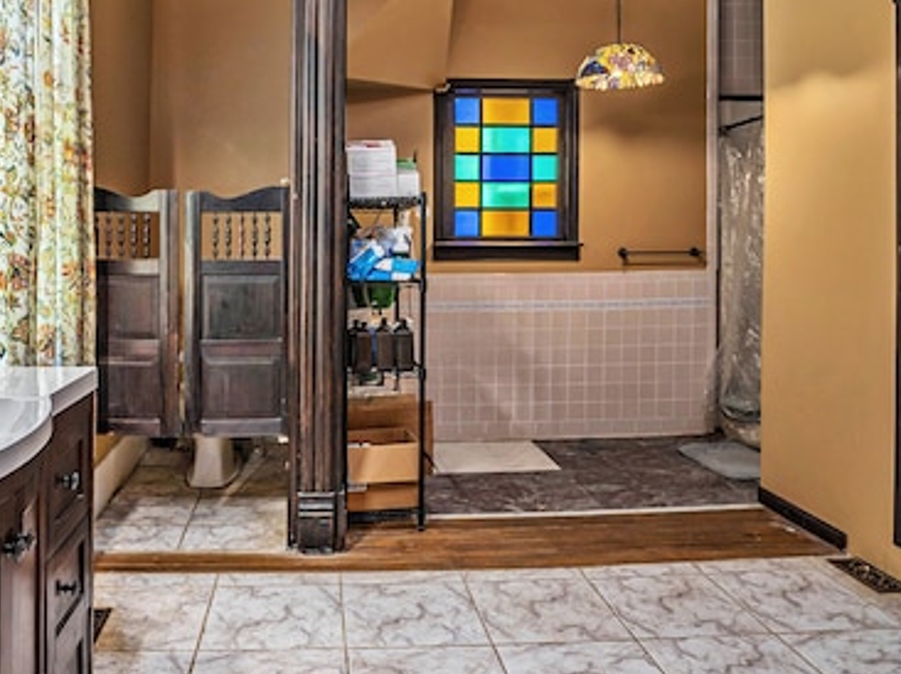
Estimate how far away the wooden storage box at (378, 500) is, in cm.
321.3
